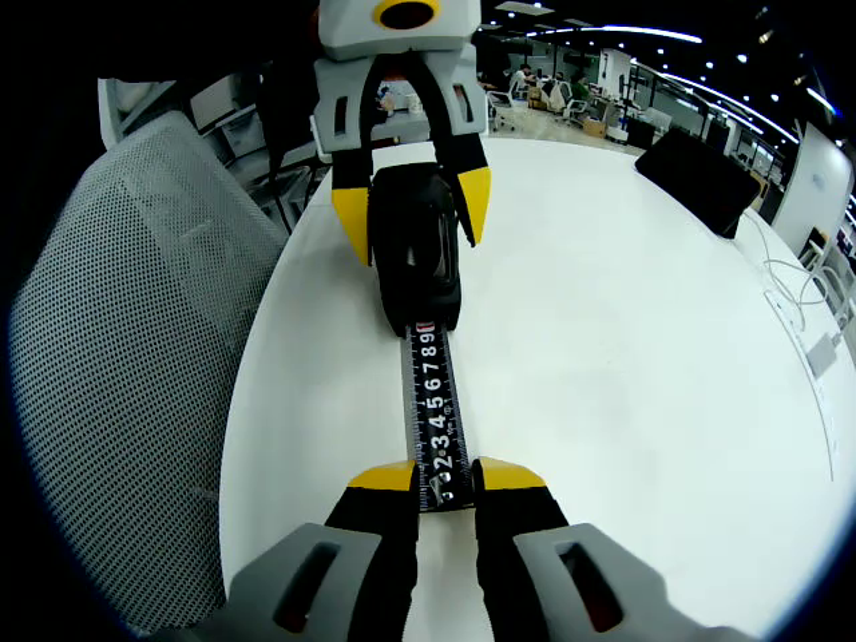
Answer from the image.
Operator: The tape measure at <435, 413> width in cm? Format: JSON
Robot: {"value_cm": 2.3}
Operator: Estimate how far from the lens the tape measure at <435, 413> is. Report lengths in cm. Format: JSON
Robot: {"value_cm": 12.9}
